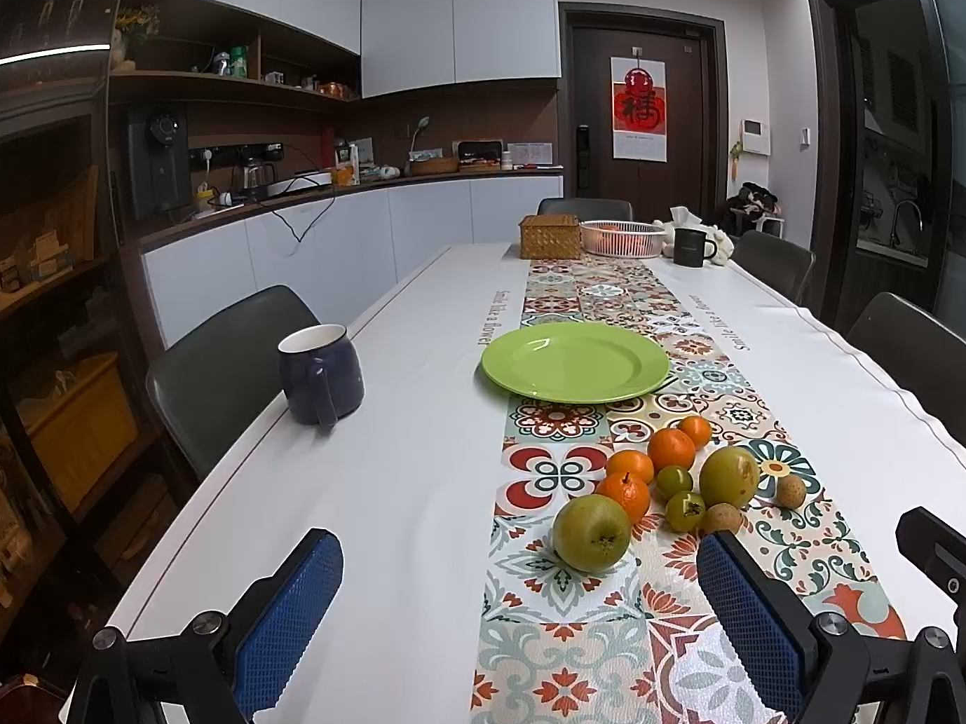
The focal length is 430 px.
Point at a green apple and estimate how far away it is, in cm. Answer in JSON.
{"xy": [592, 532], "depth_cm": 24.4}
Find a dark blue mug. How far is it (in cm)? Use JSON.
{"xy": [320, 374], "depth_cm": 37.7}
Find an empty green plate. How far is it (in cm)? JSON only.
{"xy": [575, 362], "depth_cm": 51.6}
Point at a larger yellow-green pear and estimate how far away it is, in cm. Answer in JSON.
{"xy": [730, 476], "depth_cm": 28.0}
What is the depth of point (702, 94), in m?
1.91
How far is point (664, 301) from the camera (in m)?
0.75
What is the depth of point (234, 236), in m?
0.91
